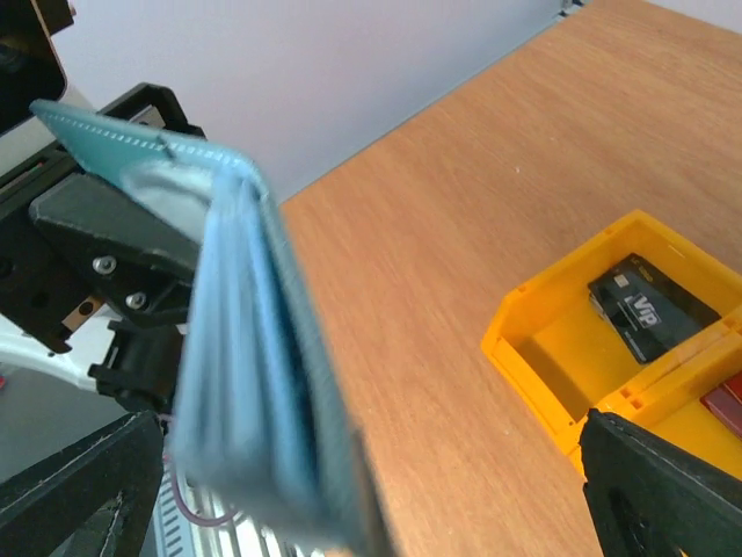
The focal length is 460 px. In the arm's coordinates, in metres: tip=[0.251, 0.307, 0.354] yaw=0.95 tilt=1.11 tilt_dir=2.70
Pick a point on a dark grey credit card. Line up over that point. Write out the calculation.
Dark grey credit card: pixel (650, 310)
Spot straight below the gripper: (370, 436)
Gap right in the picture ~ 0.141 m
Gap up in the picture ~ 0.172 m
Picture right, in the arm's axes = (cos(yaw), sin(yaw)) = (cos(0.95), sin(0.95)) = (0.582, 0.813)
Picture up, in the arm's axes = (-sin(yaw), cos(yaw)) = (-0.813, 0.582)
Move = gap right * picture right + gap up * picture up = 0.141 * (0.582, 0.813) + 0.172 * (-0.813, 0.582) = (-0.058, 0.215) m
Goal = tip + move = (0.251, 0.307) + (-0.058, 0.215) = (0.193, 0.522) m
Distance to move = sqrt((-0.058)**2 + 0.215**2) = 0.223 m
Already lined up (within 0.02 m)? 0.223 >= 0.02, so no
